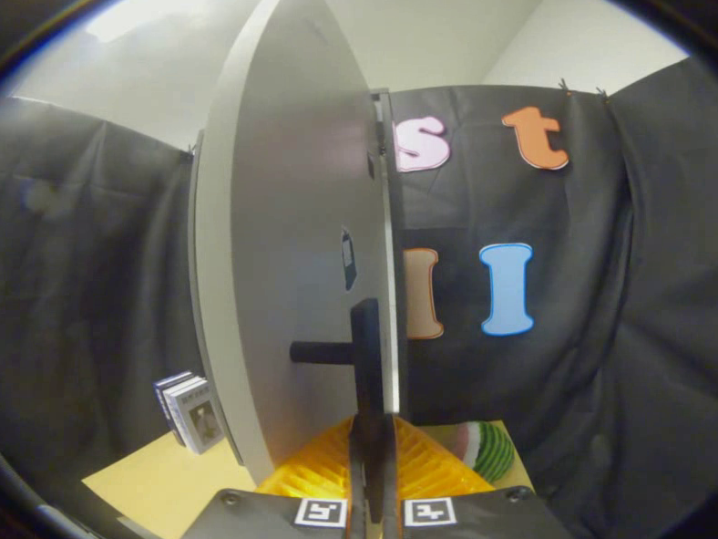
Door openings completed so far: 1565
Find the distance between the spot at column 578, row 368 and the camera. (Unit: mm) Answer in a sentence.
Judging by eye, the spot at column 578, row 368 is 637 mm from the camera.
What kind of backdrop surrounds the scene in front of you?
Black fabric is hung around the scene like curtains.
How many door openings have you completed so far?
I have completed 1565 door openings so far.
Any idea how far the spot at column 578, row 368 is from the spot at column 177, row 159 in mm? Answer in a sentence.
From the spot at column 578, row 368 to the spot at column 177, row 159 it is 1718 mm.
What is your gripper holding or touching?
A dark handle on the grey door
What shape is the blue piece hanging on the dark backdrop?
It is shaped like a letter I, a thick upright bar with wider ends.
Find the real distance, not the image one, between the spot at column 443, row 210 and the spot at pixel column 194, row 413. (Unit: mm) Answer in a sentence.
Measured in 3D, the distance from the spot at column 443, row 210 to the spot at pixel column 194, row 413 is 958 mm.
